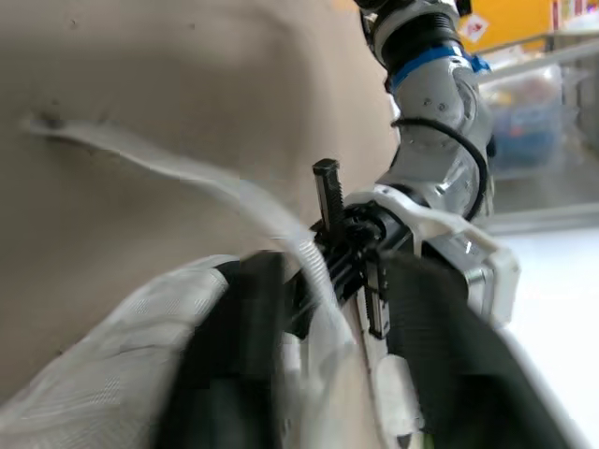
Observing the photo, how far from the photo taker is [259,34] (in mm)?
255

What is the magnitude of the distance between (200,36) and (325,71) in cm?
19.0

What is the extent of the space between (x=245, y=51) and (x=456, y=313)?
22.2 cm

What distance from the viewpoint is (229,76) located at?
0.219 metres

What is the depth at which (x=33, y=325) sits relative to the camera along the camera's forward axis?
111mm

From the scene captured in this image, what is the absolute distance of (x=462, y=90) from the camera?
0.239m

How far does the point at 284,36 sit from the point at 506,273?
238mm

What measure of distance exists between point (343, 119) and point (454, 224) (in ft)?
0.772

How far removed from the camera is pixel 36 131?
0.377 feet

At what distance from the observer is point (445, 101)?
0.239m

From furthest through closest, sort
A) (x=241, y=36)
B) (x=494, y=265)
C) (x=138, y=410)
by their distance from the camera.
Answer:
(x=241, y=36)
(x=494, y=265)
(x=138, y=410)

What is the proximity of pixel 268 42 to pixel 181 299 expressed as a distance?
0.709 ft

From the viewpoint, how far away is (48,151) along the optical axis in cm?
11.8

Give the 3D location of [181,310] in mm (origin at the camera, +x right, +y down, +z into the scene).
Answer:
(-37, 26, 114)

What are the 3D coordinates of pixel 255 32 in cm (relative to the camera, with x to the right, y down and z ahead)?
(-3.0, -13.4, 25.0)

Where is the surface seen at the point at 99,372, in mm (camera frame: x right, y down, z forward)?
(-56, 41, 101)

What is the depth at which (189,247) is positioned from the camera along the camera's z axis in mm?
175

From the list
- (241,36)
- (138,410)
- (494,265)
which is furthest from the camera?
(241,36)

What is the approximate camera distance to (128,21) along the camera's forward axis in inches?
6.02

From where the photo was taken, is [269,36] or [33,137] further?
[269,36]

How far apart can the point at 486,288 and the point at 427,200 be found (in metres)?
0.077

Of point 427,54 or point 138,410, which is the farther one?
point 427,54

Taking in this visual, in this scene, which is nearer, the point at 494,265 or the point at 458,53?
the point at 494,265
